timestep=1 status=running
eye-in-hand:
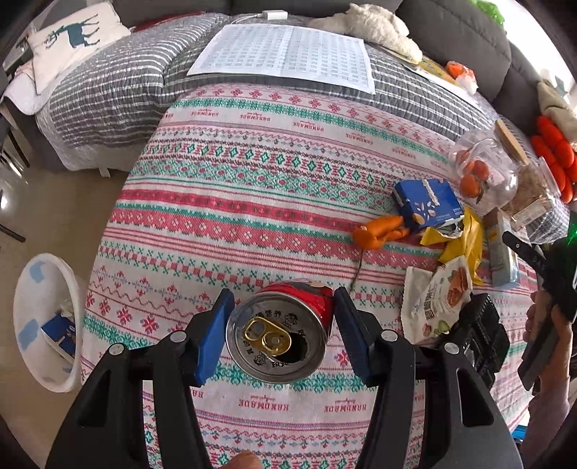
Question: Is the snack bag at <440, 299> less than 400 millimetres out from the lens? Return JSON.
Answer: {"result": true}

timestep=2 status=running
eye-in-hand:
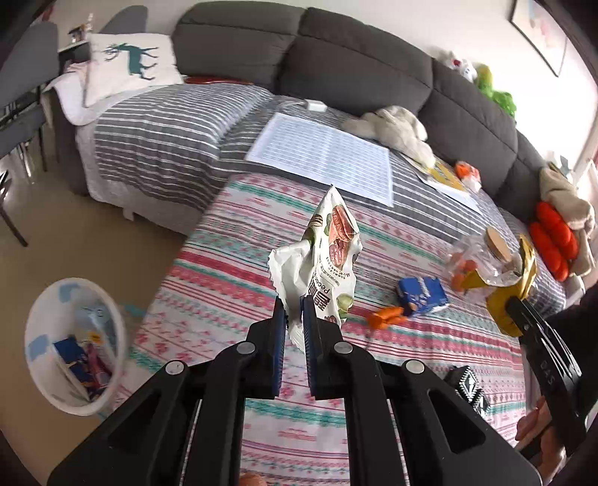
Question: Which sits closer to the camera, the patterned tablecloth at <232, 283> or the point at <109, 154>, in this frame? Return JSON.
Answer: {"result": "patterned tablecloth at <232, 283>"}

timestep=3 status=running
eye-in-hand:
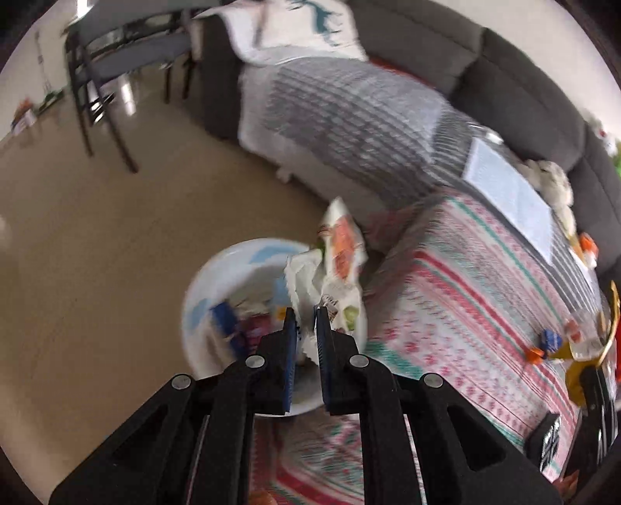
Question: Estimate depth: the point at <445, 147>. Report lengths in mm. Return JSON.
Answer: {"result_mm": 418}

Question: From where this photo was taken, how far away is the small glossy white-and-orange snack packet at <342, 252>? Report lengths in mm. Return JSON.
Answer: {"result_mm": 151}

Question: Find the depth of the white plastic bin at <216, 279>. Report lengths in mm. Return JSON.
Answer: {"result_mm": 255}

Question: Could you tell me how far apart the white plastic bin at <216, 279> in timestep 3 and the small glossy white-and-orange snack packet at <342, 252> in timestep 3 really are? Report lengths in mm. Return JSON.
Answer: {"result_mm": 164}

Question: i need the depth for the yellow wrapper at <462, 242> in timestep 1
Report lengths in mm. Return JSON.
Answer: {"result_mm": 203}

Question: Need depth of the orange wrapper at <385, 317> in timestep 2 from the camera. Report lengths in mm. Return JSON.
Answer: {"result_mm": 283}

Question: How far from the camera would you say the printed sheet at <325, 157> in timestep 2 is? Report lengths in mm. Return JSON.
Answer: {"result_mm": 441}

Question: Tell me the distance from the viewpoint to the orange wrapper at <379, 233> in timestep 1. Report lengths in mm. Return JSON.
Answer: {"result_mm": 199}

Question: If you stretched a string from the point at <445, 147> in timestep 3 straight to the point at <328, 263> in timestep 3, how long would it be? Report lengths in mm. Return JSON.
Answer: {"result_mm": 470}

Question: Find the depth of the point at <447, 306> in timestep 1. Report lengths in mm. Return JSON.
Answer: {"result_mm": 181}

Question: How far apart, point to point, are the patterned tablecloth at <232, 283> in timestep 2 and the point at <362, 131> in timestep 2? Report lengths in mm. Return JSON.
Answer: {"result_mm": 537}

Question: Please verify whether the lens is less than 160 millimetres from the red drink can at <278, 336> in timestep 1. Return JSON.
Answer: {"result": true}

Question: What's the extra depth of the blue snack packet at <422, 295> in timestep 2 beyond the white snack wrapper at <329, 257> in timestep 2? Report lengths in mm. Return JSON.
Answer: {"result_mm": 168}

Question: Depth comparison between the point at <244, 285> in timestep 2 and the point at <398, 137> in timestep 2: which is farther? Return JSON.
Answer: {"result": "point at <398, 137> in timestep 2"}

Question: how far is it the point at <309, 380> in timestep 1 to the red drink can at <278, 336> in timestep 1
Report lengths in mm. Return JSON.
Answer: {"result_mm": 103}

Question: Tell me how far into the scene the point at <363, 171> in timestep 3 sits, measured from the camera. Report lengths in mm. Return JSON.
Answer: {"result_mm": 515}

